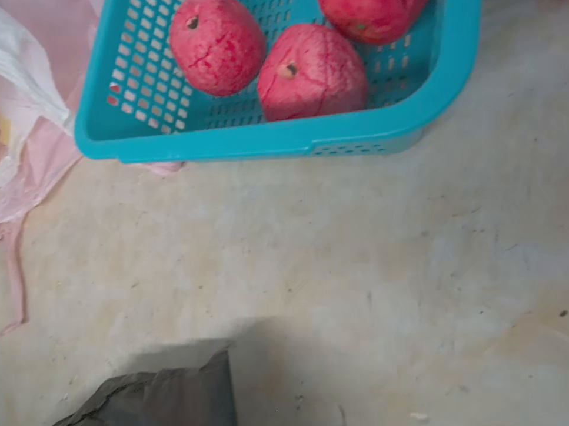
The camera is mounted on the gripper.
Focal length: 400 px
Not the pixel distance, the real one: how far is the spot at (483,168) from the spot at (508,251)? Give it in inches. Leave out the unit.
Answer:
1.8
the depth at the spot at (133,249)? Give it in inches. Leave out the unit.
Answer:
14.2
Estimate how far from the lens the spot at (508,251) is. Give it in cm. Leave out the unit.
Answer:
24.0
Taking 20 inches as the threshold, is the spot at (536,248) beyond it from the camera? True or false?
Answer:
False
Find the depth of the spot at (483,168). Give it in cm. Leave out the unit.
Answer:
25.5
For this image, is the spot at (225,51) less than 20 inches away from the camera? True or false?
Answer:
True
